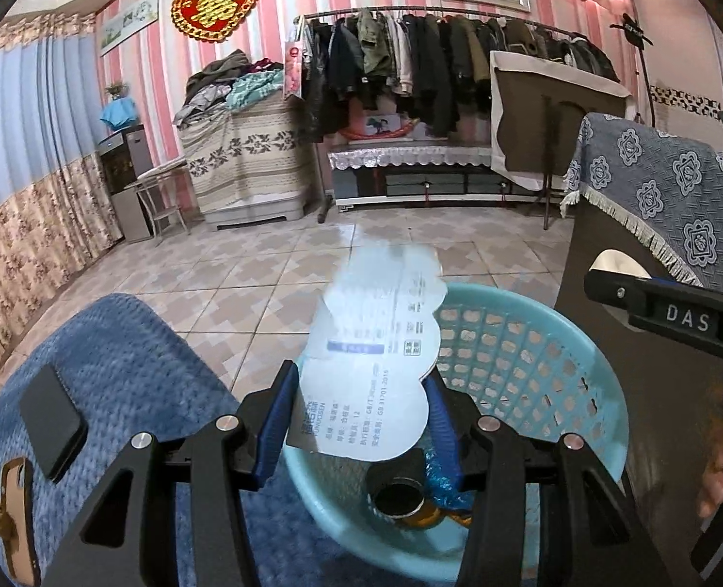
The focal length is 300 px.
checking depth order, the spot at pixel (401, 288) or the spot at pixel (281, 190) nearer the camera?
The spot at pixel (401, 288)
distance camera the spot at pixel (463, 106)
1.67 m
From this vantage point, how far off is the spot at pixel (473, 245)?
1.38 m
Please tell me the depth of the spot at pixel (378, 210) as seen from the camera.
1.87 m
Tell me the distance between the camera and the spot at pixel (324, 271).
1.30 m
